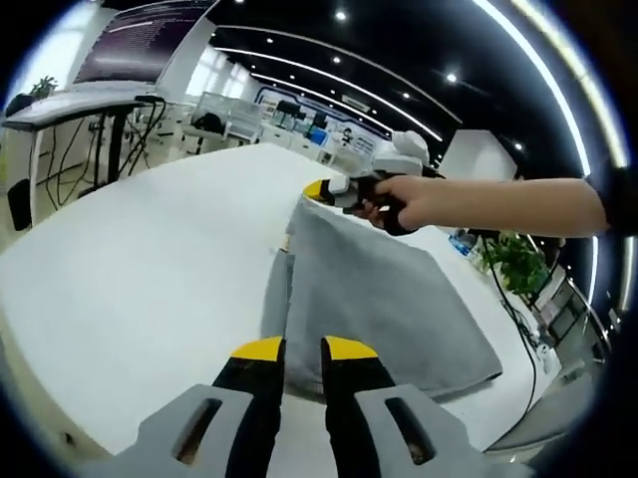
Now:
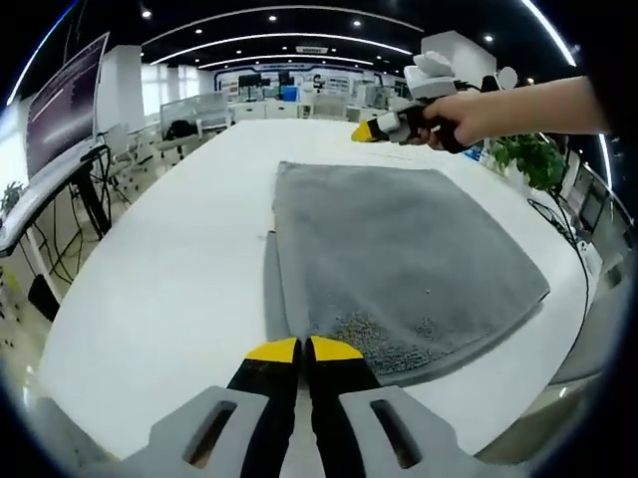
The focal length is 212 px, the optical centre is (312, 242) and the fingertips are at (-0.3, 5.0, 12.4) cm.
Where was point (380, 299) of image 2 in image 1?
[366, 334]
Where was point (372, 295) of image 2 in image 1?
[360, 329]
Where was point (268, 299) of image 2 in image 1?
[268, 307]
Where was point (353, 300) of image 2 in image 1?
[346, 328]
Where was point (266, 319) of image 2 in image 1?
[263, 324]
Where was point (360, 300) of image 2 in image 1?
[351, 330]
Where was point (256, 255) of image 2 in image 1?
[264, 266]
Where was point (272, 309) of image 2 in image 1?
[270, 317]
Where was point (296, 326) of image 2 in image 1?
[290, 337]
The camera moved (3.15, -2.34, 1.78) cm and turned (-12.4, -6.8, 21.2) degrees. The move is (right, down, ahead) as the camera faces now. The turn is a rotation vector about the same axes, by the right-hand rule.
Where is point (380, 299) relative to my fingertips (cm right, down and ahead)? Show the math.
Same point in image 1: (366, 334)
Lens distortion: too large to triangulate
Depth ≈ 15.2 cm
Right of the camera ≈ 5.2 cm
Down from the camera ≈ 4.3 cm
From the fingertips = (right, down, depth) − fingertips = (5.2, 4.3, 15.2) − (-0.3, 5.0, 12.4) = (5.5, -0.7, 2.8) cm
Between the fingers? no
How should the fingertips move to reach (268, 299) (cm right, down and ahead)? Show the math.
Same point in image 1: (268, 307)
Lens distortion: small
With the camera's turn undone = (268, 307) rotated by (12.4, 6.8, -21.2) degrees = (311, 266)
Parallax in x = 311 − 268 = 43 px
Pixels from centre = 311 − 312 = -1 px
Depth = (focal length × move right − pixels from centre × move ahead) ÷ parallax = (212 × 3.15 − (-1) × 1.78) ÷ 43 = (667.8 − (-1.78)) ÷ 43 = 669.58 ÷ 43 = 15.6 cm
Right of the camera = (x − centre x) × depth ÷ focal length = (268 − 312) × 15.6 ÷ 212 = -3.2 cm
Down from the camera = (y − centre y) × depth ÷ focal length = (299 − 242) × 15.6 ÷ 212 = 4.2 cm
From the fingertips = (right, down, depth) − fingertips = (-3.2, 4.2, 15.6) − (-0.3, 5.0, 12.4) = (-2.9, -0.8, 3.2) cm
Between the fingers? no
